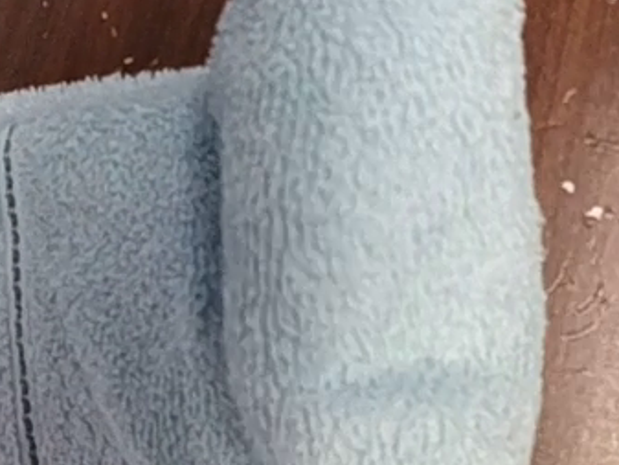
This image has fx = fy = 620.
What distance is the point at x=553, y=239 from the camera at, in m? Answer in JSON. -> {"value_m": 0.111}
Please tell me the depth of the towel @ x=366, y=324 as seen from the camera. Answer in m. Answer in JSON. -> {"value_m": 0.070}
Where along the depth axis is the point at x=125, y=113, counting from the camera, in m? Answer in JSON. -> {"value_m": 0.114}
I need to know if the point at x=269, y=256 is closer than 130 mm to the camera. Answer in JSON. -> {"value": true}
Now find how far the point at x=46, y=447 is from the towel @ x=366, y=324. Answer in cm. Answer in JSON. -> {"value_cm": 7.7}
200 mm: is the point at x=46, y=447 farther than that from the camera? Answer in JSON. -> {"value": false}
